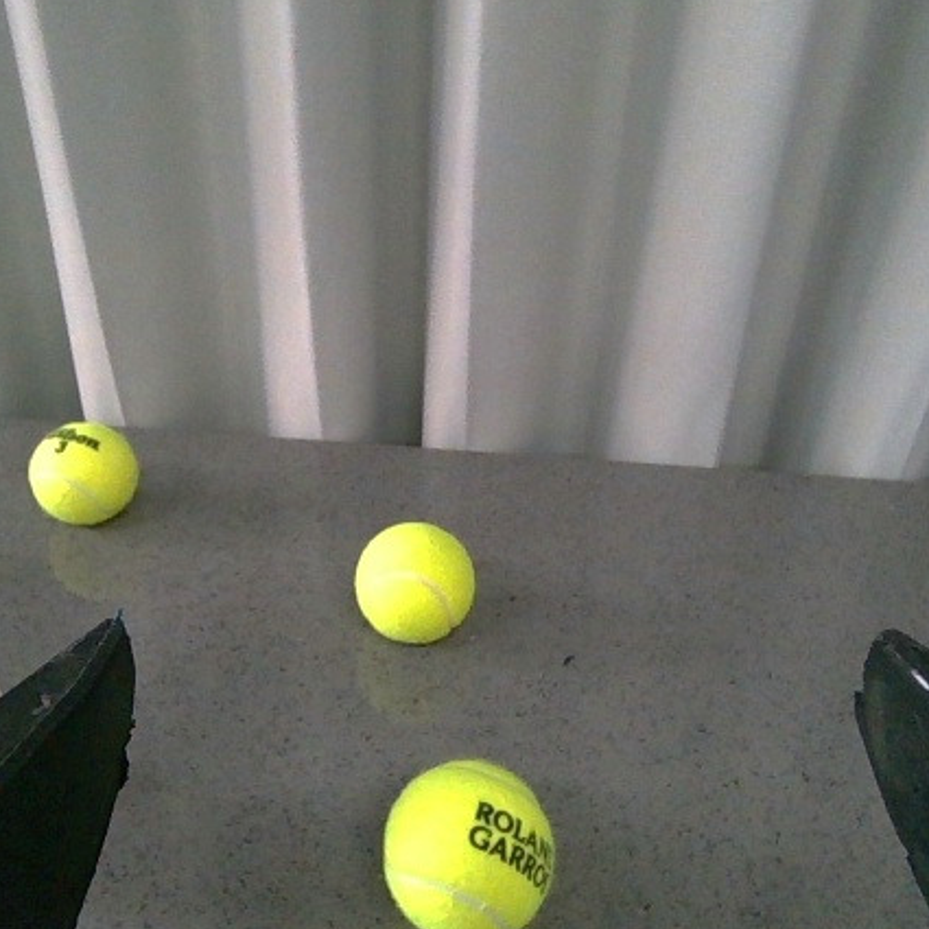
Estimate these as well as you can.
Is the ball located at <466, 849> still farther away than 20 centimeters along the line the tool tip is pointing? no
Homework: in the wrist camera image, how far above or below the gripper axis is the ball located at <466, 849>? In centimeters, please. 20.8 down
